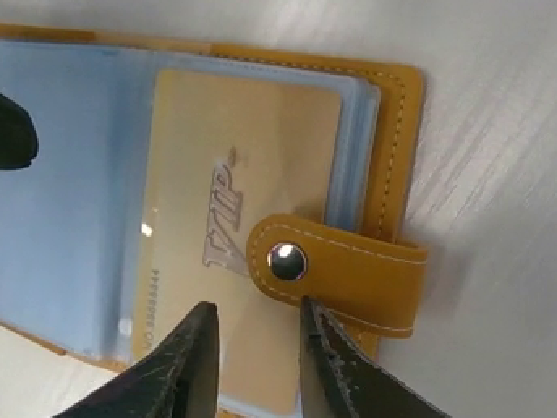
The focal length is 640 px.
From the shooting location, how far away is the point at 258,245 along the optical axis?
6.14 inches

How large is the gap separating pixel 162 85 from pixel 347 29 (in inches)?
2.08

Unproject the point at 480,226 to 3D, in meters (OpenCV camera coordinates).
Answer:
(0.047, 0.004, 0.147)

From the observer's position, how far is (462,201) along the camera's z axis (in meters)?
0.149

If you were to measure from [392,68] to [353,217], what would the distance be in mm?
37

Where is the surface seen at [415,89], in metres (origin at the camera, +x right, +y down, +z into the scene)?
(0.032, -0.028, 0.150)

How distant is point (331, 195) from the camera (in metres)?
0.156

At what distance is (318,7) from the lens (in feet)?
0.532

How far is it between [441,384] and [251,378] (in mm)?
50

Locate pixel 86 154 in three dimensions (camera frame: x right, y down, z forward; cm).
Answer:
(-5.8, -1.6, 19.2)

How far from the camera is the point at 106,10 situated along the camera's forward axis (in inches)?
7.65

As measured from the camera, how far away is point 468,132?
0.147 metres

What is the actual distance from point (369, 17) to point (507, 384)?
9.4 centimetres

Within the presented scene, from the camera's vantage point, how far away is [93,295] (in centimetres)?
19.5

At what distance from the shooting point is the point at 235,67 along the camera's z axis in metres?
0.165

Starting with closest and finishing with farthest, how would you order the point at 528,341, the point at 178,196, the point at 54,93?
the point at 528,341, the point at 178,196, the point at 54,93

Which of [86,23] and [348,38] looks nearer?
[348,38]

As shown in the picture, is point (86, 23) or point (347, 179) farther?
point (86, 23)

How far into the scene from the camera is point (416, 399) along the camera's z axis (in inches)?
3.54

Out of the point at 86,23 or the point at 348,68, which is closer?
the point at 348,68

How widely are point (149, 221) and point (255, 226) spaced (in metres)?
0.037

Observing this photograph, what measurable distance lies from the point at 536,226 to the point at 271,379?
0.077 metres

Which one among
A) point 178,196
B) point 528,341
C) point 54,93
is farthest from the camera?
point 54,93
